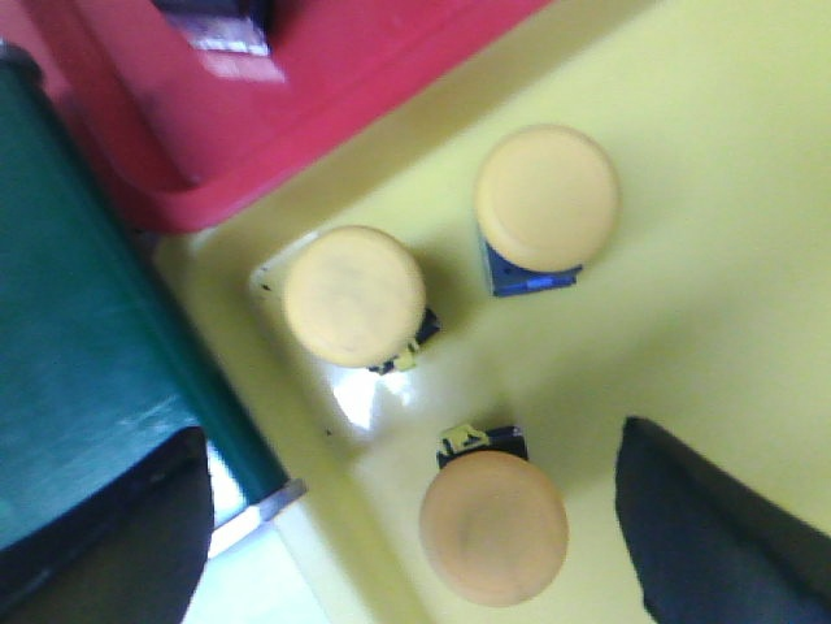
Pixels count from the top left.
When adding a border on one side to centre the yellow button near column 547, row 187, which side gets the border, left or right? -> right
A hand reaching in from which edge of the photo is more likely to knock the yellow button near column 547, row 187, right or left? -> right
